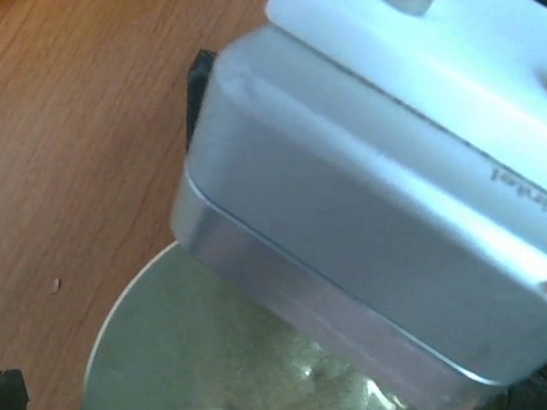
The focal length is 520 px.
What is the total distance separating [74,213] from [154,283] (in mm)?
83

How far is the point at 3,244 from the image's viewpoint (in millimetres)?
173

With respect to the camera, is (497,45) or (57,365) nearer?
(497,45)

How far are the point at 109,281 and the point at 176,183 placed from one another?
0.131 feet

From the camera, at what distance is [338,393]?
3.94 inches

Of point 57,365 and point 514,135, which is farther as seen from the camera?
point 57,365

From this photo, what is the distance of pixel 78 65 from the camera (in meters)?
0.19

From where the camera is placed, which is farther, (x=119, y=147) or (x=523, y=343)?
(x=119, y=147)

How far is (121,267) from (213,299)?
77 mm

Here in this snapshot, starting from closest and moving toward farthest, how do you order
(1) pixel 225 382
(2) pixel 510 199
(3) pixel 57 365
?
(2) pixel 510 199 → (1) pixel 225 382 → (3) pixel 57 365

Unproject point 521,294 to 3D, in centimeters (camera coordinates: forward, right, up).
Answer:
(4.5, 2.1, -0.8)

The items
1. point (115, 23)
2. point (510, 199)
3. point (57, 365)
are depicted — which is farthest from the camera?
point (115, 23)

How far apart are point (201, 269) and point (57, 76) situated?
0.389 feet

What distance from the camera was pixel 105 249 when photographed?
6.80 inches

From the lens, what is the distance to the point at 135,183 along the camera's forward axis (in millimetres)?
178

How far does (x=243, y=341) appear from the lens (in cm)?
10.2

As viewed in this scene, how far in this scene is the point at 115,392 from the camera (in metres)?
0.10

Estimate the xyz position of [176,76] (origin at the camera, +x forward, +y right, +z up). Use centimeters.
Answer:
(18.7, -3.5, 4.6)

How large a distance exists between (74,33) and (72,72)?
1.5 centimetres

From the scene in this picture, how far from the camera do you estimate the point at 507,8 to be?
6.2 centimetres

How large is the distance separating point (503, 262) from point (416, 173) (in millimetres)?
11

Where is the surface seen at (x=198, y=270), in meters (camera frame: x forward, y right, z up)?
(0.107, -0.016, -0.014)

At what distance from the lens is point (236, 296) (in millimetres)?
105
